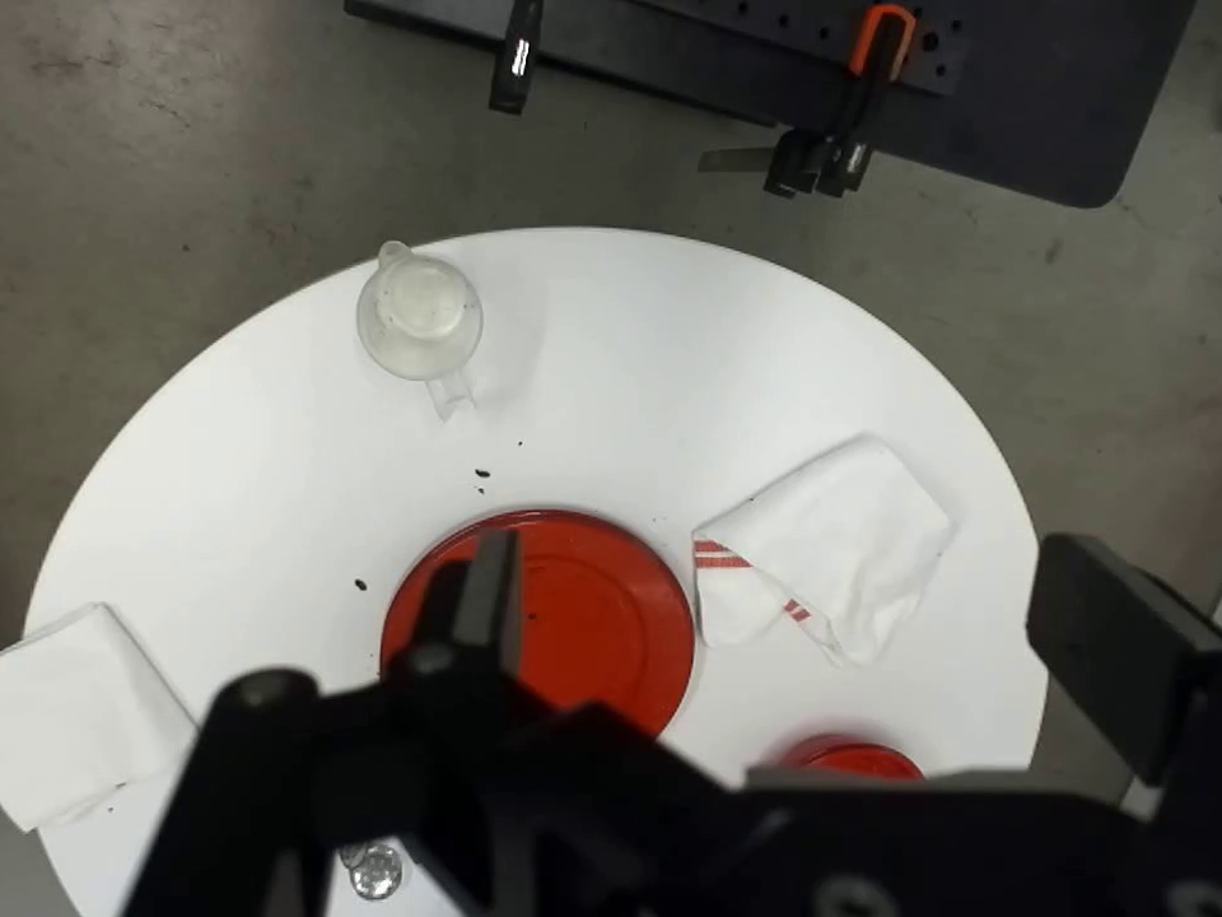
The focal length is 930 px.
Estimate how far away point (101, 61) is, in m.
1.305
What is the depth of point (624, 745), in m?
0.094
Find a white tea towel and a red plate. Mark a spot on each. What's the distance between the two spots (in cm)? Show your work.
White tea towel: at (63, 721), depth ≈ 76.0 cm
Red plate: at (605, 603), depth ≈ 76.8 cm
Offset across the image ≈ 45.1 cm
Depth offset = 76.8 − 76.0 = 0.8 cm
Distance = √(offset across the image² + depth offset²) = √(45.1² + 0.8²) = 45.1 cm
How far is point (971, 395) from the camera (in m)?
1.549
